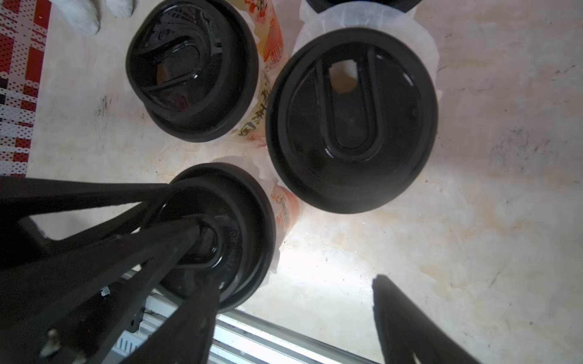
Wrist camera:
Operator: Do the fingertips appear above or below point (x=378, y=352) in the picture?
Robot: above
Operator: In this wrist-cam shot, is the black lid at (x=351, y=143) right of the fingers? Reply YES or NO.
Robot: YES
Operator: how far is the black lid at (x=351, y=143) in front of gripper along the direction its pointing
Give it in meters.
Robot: 0.037 m
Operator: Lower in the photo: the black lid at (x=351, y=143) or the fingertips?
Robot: the fingertips
